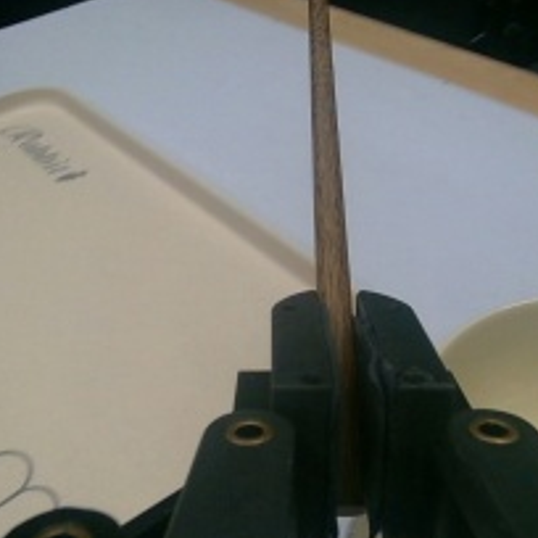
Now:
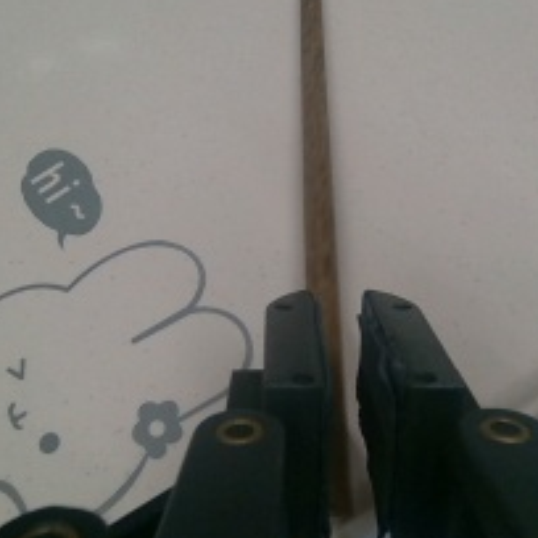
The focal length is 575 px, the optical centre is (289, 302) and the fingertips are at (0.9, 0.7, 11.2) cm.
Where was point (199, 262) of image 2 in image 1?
[30, 460]
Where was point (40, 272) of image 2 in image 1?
out of view
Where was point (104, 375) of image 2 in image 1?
out of view
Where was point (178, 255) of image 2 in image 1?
[17, 459]
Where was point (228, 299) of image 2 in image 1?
[46, 479]
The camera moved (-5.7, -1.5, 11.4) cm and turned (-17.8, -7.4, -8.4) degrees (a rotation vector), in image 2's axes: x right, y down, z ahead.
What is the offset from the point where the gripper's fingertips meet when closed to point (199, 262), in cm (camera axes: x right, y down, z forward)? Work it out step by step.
In image 1: (30, 460)
Lens distortion: small
Corrected for the turn = (30, 460) rotated by (17.8, 7.4, 8.4) degrees = (114, 244)
Shift in x = 114 - 199 = -85 px
Pixels from centre = 114 - 289 = -175 px
Depth = (focal length × move right - pixels from centre × move ahead) / shift = (575 × (-5.7) - (-175) × 11.4) / (-85) = (-3277.5 - (-1995)) / (-85) = -1282.5 / (-85) = 15.1 cm
Right of the camera = (x - centre x) × depth / focal length = (199 - 289) × 15.1 / 575 = -2.4 cm
Down from the camera = (y - centre y) × depth / focal length = (262 - 302) × 15.1 / 575 = -1.1 cm
Offset = (right, down, depth) - fingertips = (-2.4, -1.1, 15.1) - (0.9, 0.7, 11.2) = (-3.3, -1.8, 3.9) cm
Between the fingers? no
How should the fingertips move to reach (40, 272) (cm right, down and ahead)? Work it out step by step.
In image 1: out of view, so can't triangulate
Depth by eye ≈ 14.4 cm
Right of the camera = (x - centre x) × depth / focal length = (40 - 289) × 14.4 / 575 = -6.2 cm
Down from the camera = (y - centre y) × depth / focal length = (272 - 302) × 14.4 / 575 = -0.8 cm
Offset = (right, down, depth) - fingertips = (-6.2, -0.8, 14.4) - (0.9, 0.7, 11.2) = (-7.1, -1.5, 3.2) cm
Between the fingers? no
